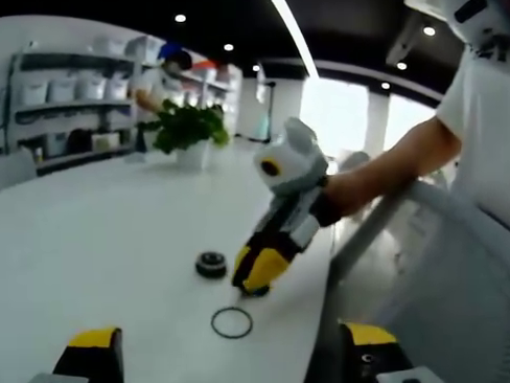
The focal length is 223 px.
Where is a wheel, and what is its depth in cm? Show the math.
Position in the image: (211, 265)
Opposite edges: (196, 265), (226, 265)
Size in pixels = 226 − 196 = 30 px
Physical size ≈ 4.0 cm
Distance from the camera = focal length × physical size / size in pixels = 223 × 4.0 / 30 = 29.7 cm
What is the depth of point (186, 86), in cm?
312.3
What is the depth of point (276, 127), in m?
4.89
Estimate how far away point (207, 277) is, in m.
0.29
